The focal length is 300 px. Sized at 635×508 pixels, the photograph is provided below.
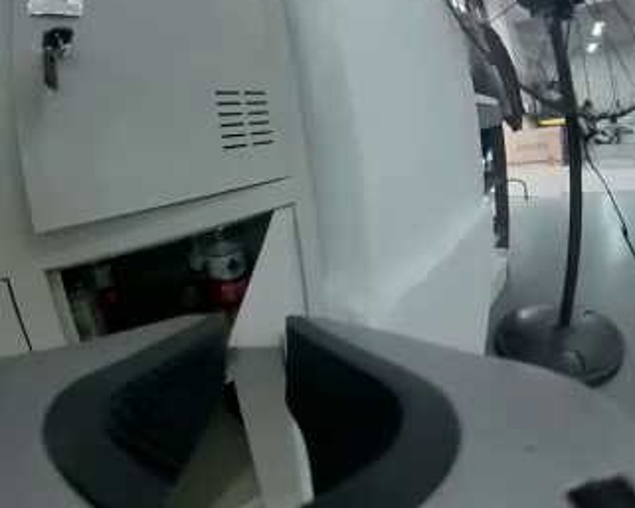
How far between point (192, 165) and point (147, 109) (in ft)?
0.211

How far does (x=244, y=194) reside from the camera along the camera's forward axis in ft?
0.959

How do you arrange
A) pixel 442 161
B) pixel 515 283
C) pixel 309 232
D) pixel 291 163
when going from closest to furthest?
1. pixel 291 163
2. pixel 309 232
3. pixel 442 161
4. pixel 515 283

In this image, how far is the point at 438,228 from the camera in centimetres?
53.3

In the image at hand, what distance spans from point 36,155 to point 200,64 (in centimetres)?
16.7

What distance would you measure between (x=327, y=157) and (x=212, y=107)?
164mm

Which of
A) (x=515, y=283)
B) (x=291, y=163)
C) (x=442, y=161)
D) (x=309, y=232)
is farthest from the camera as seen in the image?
(x=515, y=283)

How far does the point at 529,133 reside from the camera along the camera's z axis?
308.2 centimetres

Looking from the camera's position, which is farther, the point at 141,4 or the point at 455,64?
the point at 455,64

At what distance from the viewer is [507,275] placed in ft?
4.536

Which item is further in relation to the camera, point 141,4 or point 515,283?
point 515,283

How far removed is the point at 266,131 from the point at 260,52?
3.57 inches

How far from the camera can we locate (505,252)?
1343 mm

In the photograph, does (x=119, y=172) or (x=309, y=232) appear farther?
(x=309, y=232)

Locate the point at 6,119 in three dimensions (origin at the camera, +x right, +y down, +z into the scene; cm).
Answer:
(-22.8, -8.4, 13.0)

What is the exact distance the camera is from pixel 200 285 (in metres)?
0.590

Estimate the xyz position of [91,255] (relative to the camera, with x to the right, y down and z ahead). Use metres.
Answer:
(-0.182, 0.012, 0.206)

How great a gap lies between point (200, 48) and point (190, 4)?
4.7 centimetres

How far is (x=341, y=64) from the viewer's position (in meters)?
0.312

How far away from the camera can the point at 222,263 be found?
46.8cm

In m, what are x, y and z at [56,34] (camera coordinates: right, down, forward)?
(-0.176, -0.140, 0.115)

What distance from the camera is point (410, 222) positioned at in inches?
18.00

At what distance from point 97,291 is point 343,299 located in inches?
15.49
